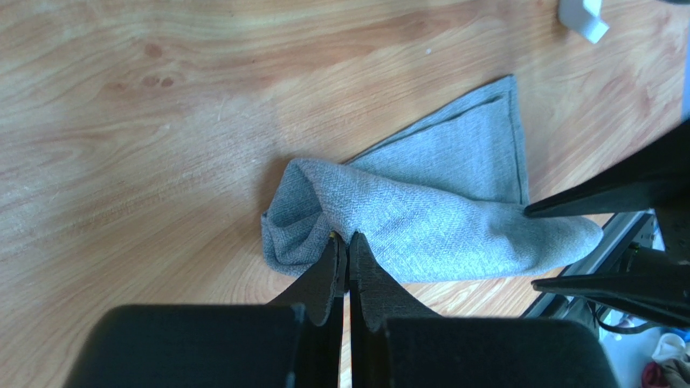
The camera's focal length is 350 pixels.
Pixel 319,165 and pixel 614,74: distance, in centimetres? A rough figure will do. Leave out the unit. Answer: 38
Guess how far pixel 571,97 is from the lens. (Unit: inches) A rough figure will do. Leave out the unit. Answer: 13
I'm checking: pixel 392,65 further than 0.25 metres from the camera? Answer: No.
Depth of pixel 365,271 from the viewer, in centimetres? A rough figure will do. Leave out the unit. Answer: 10
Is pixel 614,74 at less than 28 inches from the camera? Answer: Yes.
